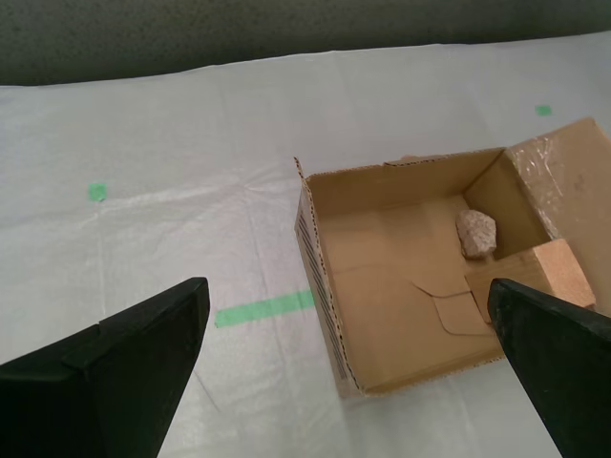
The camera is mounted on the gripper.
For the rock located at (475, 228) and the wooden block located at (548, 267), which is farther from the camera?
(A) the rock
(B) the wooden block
A
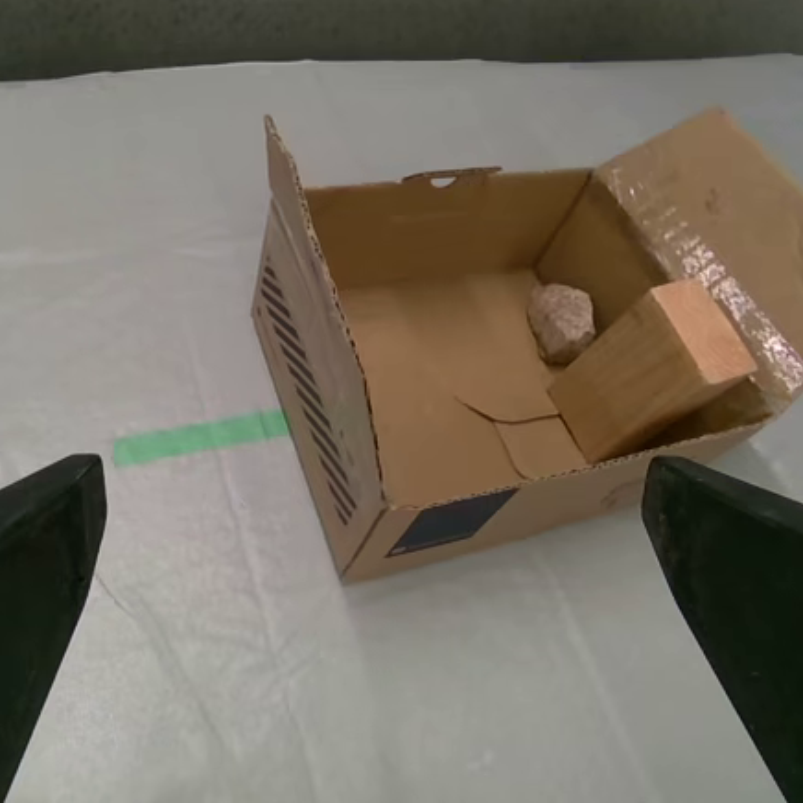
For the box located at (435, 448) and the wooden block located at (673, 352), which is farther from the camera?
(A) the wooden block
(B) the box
B
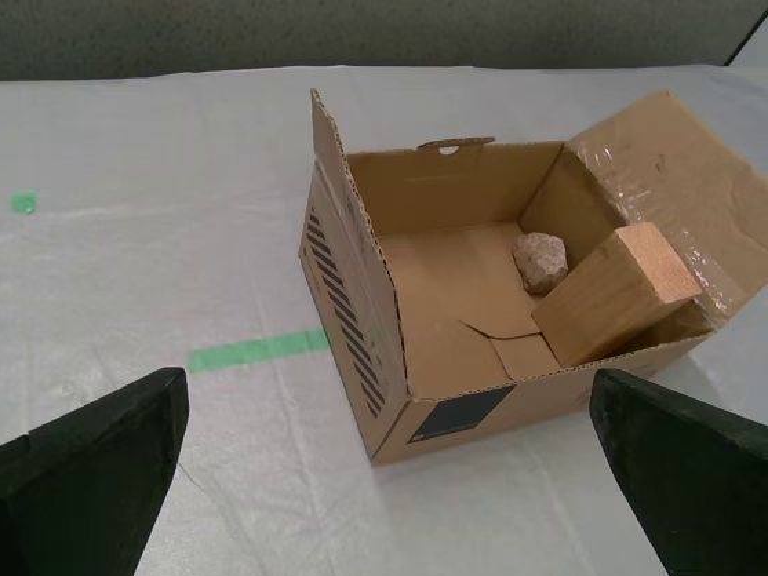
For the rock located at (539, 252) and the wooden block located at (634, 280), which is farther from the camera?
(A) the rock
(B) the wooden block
A
